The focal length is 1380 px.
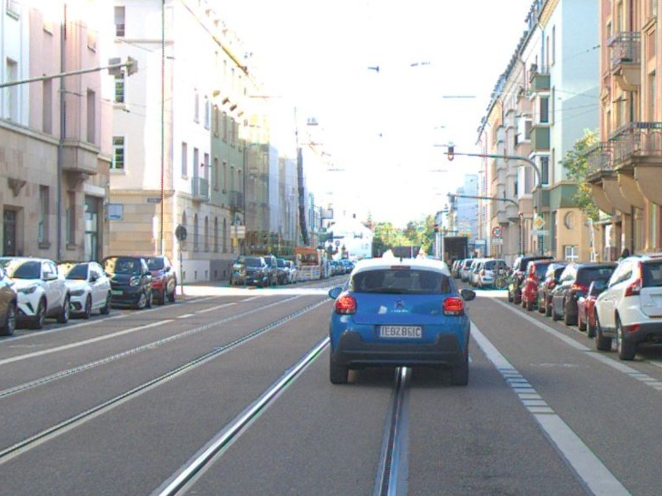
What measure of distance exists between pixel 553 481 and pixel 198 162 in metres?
71.7

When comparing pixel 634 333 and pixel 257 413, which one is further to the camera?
pixel 634 333

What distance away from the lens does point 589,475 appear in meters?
9.76

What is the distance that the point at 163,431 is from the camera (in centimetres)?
1233

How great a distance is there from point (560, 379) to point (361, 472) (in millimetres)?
8425

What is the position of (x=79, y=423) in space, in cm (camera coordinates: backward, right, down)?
(-1326, -235, 158)

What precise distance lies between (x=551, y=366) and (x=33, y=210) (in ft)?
95.5

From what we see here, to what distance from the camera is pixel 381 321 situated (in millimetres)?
15896

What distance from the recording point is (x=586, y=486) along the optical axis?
9240 mm

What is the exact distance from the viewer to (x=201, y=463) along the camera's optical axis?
34.2ft

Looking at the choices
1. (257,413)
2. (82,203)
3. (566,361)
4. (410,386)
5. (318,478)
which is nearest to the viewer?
(318,478)

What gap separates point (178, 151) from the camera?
7340 centimetres

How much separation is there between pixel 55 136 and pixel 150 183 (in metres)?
24.3

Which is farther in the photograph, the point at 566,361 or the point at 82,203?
the point at 82,203

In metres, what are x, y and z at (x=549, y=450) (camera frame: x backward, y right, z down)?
(-11.06, 1.76, 1.56)

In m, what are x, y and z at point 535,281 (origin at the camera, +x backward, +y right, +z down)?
(-43.31, 6.46, 1.02)

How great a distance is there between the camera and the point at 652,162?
40497mm

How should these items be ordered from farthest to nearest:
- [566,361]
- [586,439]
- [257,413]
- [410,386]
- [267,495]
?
[566,361] > [410,386] > [257,413] > [586,439] > [267,495]

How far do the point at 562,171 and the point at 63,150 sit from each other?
99.9 feet

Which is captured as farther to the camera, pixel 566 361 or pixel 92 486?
pixel 566 361

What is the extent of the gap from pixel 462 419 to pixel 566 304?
2122 cm

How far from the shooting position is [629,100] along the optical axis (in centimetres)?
4746

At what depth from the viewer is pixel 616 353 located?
77.5 feet
